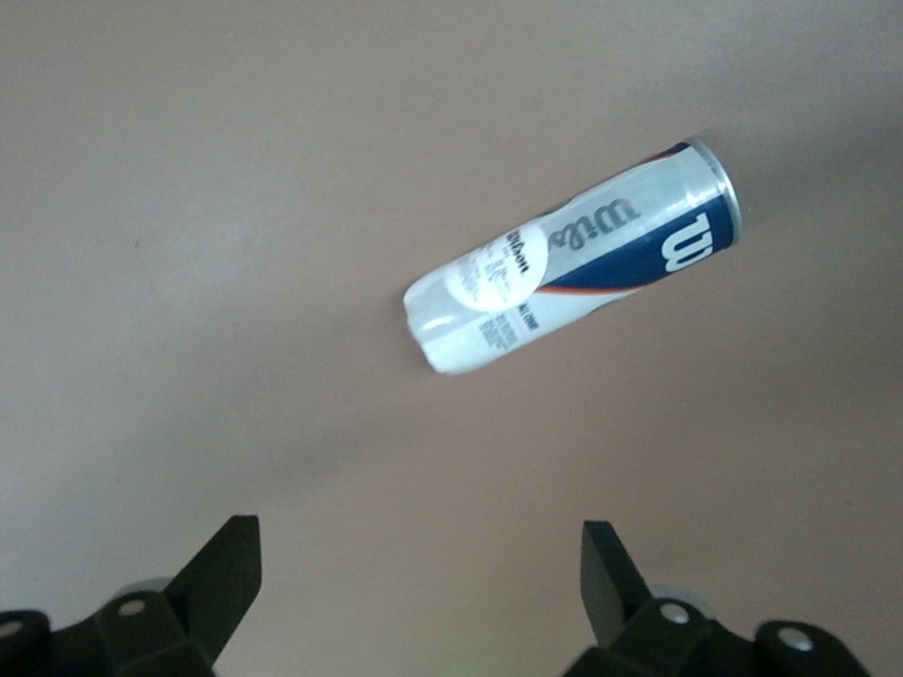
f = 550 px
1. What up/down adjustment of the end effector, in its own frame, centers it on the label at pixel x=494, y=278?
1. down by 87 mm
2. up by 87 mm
2. up by 87 mm
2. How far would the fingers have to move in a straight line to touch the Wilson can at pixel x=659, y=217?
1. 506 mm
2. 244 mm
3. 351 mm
2. 244 mm
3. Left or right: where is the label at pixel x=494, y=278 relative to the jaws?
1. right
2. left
1. right
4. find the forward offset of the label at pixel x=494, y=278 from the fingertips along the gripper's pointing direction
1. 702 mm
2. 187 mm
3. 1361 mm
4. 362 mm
2. 187 mm
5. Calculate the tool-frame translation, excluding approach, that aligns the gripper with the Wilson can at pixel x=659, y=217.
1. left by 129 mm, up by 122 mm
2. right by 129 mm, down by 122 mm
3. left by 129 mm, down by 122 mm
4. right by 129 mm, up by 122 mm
4. right by 129 mm, up by 122 mm
